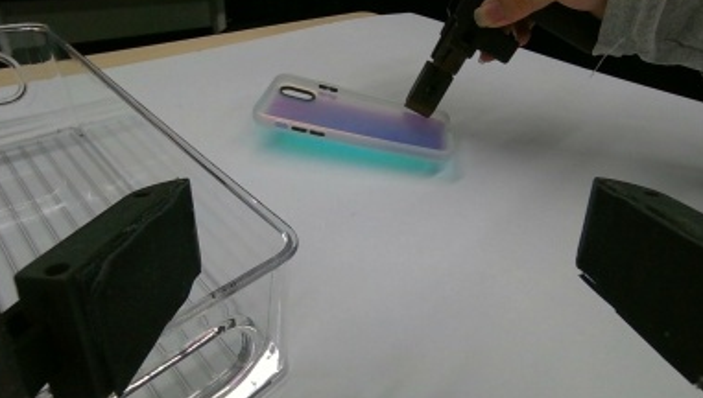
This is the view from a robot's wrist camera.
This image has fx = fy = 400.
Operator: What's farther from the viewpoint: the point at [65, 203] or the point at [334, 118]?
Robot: The point at [334, 118]
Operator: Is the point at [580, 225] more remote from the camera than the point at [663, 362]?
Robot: Yep
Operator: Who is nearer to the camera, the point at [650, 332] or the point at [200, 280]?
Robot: The point at [650, 332]
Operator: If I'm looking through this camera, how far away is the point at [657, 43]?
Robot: ~25.5cm
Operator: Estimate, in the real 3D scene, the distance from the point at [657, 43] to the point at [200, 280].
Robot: ~31.7cm
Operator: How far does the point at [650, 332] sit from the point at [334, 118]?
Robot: ~25.4cm
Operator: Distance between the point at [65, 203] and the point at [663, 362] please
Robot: ~32.9cm
